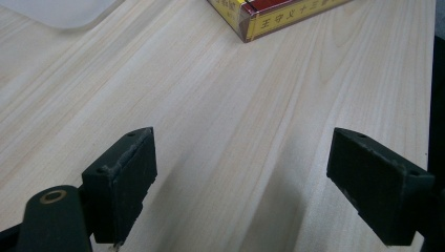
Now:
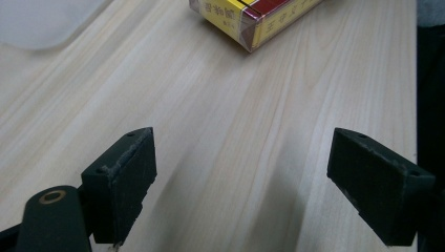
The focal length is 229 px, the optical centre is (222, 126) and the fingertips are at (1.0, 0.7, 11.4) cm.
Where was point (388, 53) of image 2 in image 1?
[405, 54]
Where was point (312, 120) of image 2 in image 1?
[324, 114]
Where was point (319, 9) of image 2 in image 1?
[337, 11]
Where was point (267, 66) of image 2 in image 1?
[282, 59]
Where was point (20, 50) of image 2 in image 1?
[49, 29]
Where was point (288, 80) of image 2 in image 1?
[302, 73]
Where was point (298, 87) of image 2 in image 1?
[312, 81]
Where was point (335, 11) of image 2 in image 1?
[352, 12]
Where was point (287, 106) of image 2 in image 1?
[300, 99]
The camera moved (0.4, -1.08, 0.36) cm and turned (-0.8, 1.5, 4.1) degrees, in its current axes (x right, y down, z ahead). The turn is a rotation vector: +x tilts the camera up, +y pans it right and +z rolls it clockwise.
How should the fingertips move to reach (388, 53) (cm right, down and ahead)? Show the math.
Same point in image 1: (405, 54)
Lens distortion: small, but there's too little parallax to triangulate reliably
Depth by eye ≈ 17.1 cm
Right of the camera ≈ 12.6 cm
Down from the camera ≈ -5.5 cm
Offset = (right, down, depth) − fingertips = (12.6, -5.5, 17.1) − (1.0, 0.7, 11.4) = (11.6, -6.2, 5.7) cm
Between the fingers? no
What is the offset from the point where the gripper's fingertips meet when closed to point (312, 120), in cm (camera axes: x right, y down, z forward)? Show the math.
Same point in image 1: (324, 114)
Lens distortion: small
Corrected for the turn = (324, 114) rotated by (0.8, -1.5, -4.1) degrees = (316, 104)
Disparity in y = 104 − 120 = -16 px
Pixels from centre = 104 − 126 = -22 px
Depth = (focal length × move down − pixels from centre × move ahead) ÷ disparity = (229 × (-1.08) − (-22) × 0.36) ÷ (-16) = (-247.32 − (-7.92)) ÷ (-16) = -239.4 ÷ (-16) = 15.0 cm
Right of the camera = (x − centre x) × depth ÷ focal length = (312 − 222) × 15.0 ÷ 229 = 5.9 cm
Down from the camera = (y − centre y) × depth ÷ focal length = (120 − 126) × 15.0 ÷ 229 = -0.4 cm
Offset = (right, down, depth) − fingertips = (5.9, -0.4, 15.0) − (1.0, 0.7, 11.4) = (4.9, -1.1, 3.6) cm
Between the fingers? no
